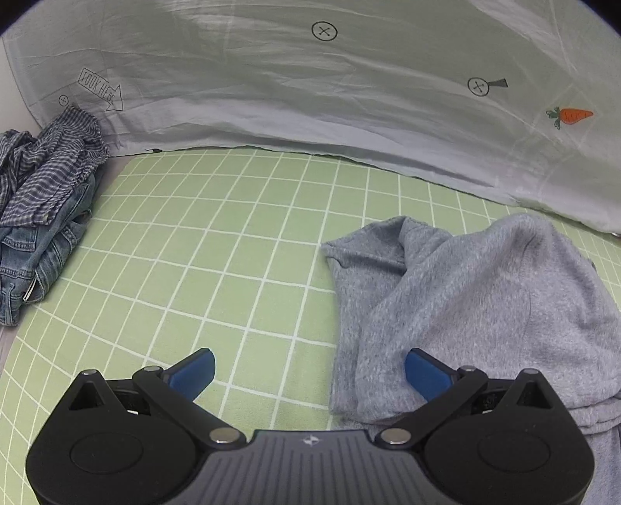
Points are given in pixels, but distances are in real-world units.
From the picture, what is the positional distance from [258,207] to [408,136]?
0.715 ft

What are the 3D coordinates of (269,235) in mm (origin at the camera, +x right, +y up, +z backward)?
(-39, 46, -281)

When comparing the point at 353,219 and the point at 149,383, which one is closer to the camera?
the point at 149,383

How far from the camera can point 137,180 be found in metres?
0.349

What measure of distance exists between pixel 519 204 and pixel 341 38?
31.7 cm

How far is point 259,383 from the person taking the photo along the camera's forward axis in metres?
0.201

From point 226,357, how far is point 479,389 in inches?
7.13

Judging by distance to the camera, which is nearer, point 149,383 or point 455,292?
point 149,383

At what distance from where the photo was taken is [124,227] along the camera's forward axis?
29.6 cm

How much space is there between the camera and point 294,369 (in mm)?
207

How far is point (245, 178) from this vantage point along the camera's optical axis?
0.334 meters

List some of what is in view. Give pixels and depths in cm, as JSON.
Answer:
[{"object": "rumpled grey knit garment", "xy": [465, 310], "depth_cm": 17.3}, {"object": "green grid mat", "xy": [193, 253], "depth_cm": 27.0}]

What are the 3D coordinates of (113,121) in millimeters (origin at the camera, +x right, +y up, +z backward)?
(-364, 298, -379)

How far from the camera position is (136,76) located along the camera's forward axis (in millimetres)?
315

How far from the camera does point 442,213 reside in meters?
0.301

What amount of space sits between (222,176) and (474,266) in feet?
0.995

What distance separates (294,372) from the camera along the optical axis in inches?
8.12

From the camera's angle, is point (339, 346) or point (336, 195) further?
point (336, 195)
